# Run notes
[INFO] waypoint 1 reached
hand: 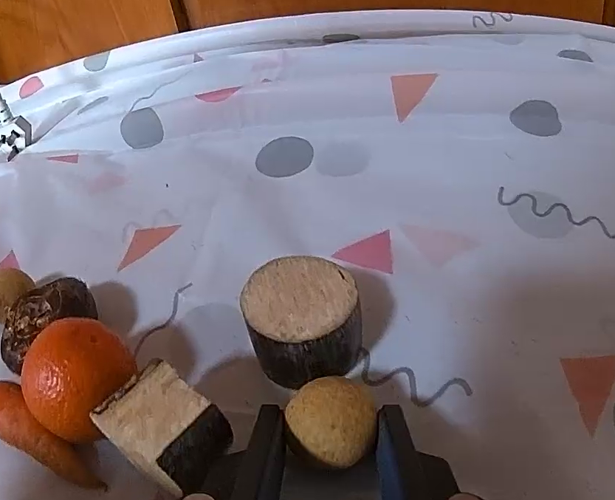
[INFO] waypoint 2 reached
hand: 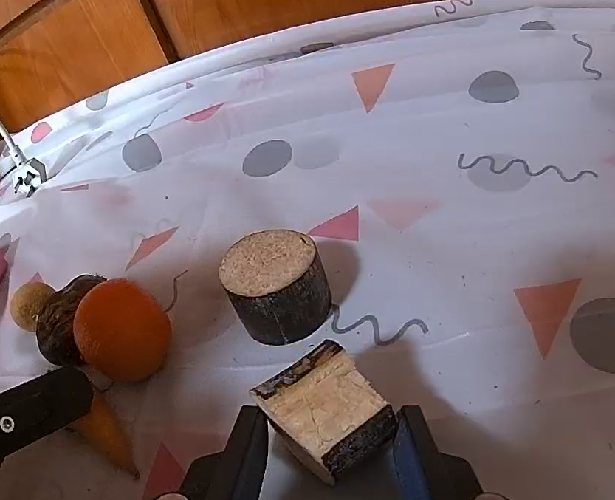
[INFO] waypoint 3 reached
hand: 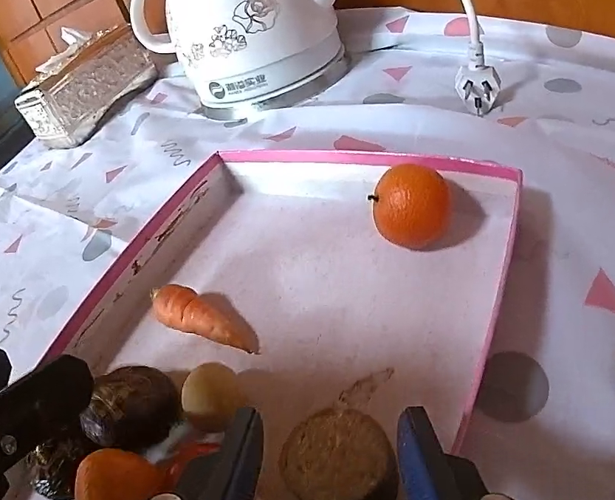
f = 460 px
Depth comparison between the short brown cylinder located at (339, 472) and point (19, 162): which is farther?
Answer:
Point (19, 162).
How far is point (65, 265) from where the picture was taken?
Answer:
0.309 metres.
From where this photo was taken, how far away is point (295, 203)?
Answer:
0.263 metres.
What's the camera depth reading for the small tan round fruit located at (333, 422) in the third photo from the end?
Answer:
0.106 metres.
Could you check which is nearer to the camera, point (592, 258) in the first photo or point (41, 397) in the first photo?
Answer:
Point (41, 397) in the first photo.
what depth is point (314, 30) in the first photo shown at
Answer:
0.342 metres.
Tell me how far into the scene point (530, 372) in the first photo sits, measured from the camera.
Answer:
0.126 metres.
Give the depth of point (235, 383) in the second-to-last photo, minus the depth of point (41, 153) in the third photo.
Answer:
-0.414 metres.
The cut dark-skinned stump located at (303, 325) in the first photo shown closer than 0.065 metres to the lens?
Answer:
No.
